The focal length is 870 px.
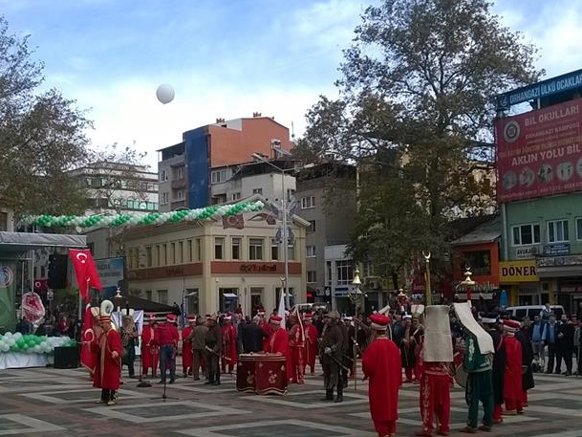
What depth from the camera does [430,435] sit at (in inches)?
467

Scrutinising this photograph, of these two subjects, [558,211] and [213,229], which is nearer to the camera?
[558,211]

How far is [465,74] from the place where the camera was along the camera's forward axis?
42279 mm

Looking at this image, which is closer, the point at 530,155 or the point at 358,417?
the point at 358,417

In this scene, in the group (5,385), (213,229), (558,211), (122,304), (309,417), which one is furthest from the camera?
(213,229)

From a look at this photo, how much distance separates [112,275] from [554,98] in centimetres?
2218

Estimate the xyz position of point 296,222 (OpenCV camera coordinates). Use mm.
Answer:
(342, 235, 53371)

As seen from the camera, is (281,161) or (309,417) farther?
(281,161)

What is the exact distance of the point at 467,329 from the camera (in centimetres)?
1224

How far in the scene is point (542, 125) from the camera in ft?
132

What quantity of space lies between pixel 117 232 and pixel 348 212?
14.3 meters

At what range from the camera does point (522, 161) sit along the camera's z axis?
136 feet

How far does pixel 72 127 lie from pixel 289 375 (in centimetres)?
1803

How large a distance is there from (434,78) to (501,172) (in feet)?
18.4

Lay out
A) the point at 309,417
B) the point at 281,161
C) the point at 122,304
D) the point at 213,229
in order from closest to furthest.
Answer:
the point at 309,417 < the point at 122,304 < the point at 213,229 < the point at 281,161

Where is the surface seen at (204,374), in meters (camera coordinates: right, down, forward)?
(-2.13, 3.82, 21.17)

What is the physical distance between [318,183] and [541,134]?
63.6ft

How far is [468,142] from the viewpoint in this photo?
4207 cm

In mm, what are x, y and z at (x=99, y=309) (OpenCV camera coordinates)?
(-3685, 1753, 16555)

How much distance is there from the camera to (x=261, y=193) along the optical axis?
60.5 m

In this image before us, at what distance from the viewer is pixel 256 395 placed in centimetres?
1730

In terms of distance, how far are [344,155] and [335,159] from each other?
508 mm

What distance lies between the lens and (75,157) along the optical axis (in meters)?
34.0
